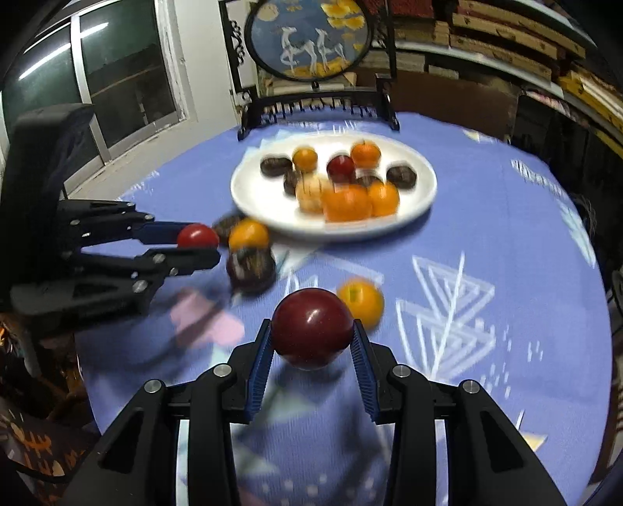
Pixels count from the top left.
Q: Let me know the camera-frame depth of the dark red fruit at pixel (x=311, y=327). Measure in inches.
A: 3.9 inches
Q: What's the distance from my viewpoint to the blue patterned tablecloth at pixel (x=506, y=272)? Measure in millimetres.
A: 181 millimetres
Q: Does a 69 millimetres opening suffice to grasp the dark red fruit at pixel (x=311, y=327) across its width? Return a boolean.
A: true
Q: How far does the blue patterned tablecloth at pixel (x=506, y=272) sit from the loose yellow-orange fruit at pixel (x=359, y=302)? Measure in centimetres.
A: 16.7 centimetres
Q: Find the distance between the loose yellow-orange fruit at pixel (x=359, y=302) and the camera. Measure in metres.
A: 0.149 metres
